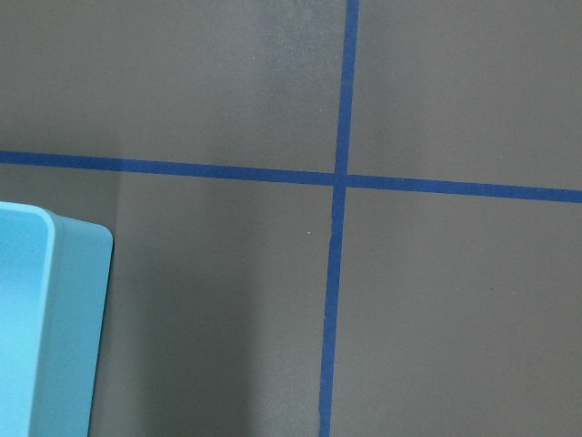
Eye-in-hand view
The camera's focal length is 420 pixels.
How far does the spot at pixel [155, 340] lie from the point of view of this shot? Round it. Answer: The spot at pixel [155, 340] sits about 33 centimetres away.
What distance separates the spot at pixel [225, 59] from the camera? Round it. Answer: Roughly 34 centimetres from the viewpoint.
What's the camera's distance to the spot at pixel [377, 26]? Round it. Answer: The camera is 34 centimetres from the spot at pixel [377, 26].
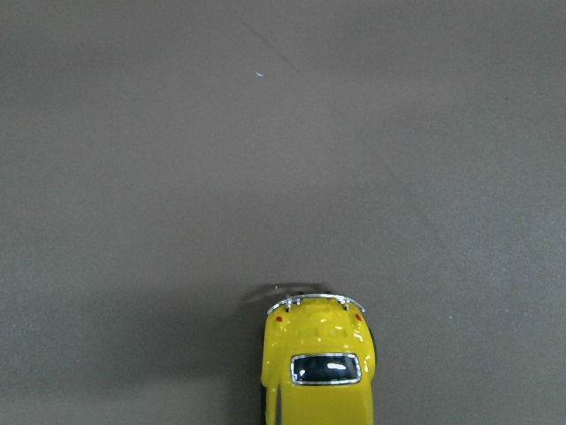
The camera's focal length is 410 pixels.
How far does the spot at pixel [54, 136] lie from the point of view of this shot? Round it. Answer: The spot at pixel [54, 136] sits about 17 centimetres away.
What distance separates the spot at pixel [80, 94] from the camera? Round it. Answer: Roughly 17 centimetres from the viewpoint.
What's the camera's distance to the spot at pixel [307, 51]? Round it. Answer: The camera is 18 centimetres from the spot at pixel [307, 51].
